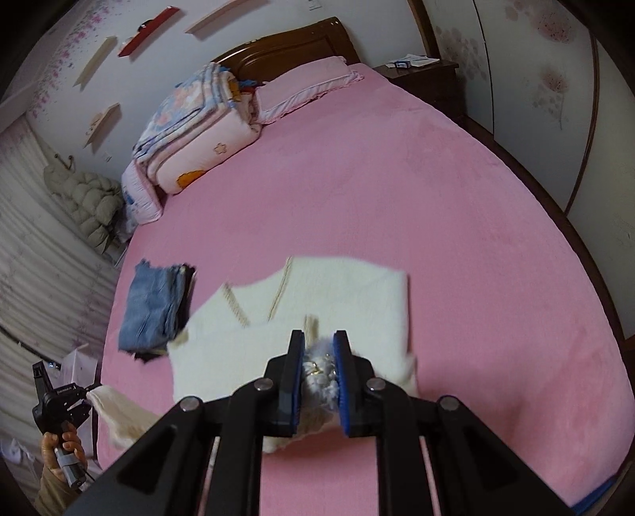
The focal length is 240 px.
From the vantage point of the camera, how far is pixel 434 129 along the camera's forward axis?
57.8 centimetres

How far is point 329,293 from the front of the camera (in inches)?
17.97

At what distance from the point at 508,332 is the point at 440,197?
31.2cm

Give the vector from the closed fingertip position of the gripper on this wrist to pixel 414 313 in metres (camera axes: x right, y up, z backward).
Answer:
(0.155, -0.028, -0.237)

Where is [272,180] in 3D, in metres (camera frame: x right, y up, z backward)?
(-0.154, 0.314, -0.774)

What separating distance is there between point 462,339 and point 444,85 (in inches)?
61.53

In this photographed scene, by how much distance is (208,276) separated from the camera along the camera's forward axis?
661 mm

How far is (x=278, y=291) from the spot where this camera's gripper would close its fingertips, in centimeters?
38.6

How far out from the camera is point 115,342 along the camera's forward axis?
31.12 inches

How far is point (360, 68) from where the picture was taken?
1.065m

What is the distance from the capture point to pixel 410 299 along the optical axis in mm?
383

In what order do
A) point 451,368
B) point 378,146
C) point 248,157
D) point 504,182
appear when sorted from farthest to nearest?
point 248,157 → point 378,146 → point 504,182 → point 451,368

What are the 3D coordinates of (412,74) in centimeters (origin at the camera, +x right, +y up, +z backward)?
(53.7, 112.9, -95.4)

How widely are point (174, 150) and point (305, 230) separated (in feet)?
3.206

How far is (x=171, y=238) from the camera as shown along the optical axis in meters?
0.928

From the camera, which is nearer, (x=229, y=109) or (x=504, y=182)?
(x=504, y=182)

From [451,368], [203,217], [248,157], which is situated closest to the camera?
[451,368]

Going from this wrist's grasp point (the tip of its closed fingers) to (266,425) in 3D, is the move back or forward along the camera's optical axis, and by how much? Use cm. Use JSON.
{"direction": "back", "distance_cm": 6.6}

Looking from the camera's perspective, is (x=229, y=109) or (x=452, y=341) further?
(x=229, y=109)

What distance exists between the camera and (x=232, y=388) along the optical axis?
0.430 m

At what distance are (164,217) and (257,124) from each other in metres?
0.717

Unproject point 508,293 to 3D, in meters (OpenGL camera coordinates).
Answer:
(0.310, -0.033, -0.304)

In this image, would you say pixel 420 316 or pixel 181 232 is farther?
pixel 181 232

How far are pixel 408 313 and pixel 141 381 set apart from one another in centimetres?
80.3

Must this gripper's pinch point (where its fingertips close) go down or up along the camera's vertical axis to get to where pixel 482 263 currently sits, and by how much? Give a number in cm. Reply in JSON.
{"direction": "up", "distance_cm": 5.4}

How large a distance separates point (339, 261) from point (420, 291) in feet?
0.552

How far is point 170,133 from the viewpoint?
2.954 feet
